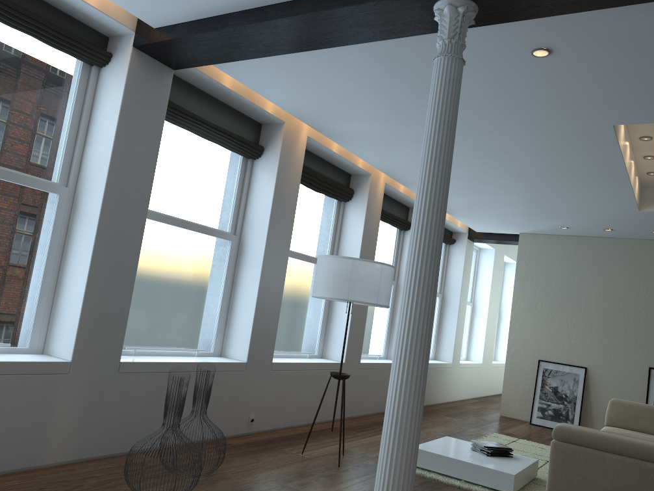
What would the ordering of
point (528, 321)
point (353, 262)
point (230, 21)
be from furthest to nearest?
point (528, 321)
point (353, 262)
point (230, 21)

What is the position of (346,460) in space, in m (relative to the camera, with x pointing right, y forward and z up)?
(0.17, 5.01, -1.87)

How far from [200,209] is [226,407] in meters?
1.80

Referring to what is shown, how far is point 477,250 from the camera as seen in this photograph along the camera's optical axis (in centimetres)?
1193

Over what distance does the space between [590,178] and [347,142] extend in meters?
2.54

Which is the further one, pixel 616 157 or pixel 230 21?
pixel 616 157

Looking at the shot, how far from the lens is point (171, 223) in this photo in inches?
194

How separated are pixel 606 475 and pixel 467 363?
6.98 m

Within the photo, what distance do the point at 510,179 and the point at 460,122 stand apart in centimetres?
182

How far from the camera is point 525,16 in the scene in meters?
2.97

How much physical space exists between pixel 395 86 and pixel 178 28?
161cm

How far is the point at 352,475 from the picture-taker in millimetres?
4591

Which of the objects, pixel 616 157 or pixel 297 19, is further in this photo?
pixel 616 157

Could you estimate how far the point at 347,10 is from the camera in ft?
10.4

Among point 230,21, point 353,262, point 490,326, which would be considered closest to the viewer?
point 230,21

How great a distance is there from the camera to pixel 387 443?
269 centimetres

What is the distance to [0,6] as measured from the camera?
11.6ft

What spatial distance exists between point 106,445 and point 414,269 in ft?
8.97

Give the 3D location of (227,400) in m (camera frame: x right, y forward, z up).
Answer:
(-0.89, 5.17, -1.39)

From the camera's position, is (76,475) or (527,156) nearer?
(76,475)

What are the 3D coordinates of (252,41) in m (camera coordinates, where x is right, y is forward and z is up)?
(-0.48, 3.73, 1.32)

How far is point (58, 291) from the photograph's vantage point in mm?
4034

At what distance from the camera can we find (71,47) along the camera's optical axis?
3.97 meters
